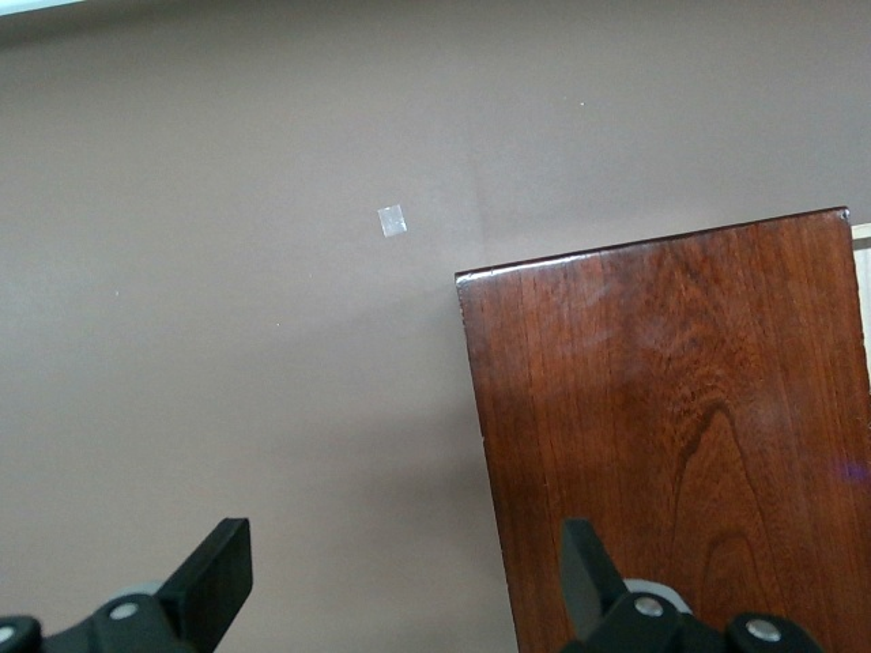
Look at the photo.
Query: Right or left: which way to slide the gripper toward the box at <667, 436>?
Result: right
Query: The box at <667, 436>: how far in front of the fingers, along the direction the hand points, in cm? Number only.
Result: 18.3
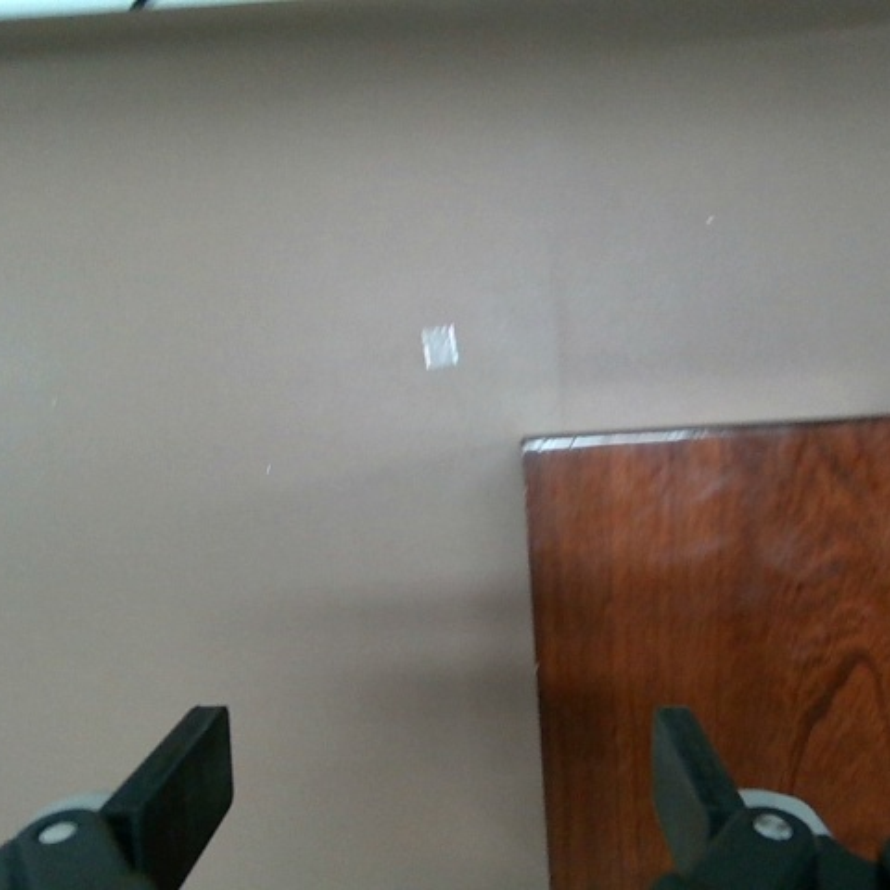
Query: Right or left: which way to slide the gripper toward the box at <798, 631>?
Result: right
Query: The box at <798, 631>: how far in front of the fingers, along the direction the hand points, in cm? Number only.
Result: 17.8
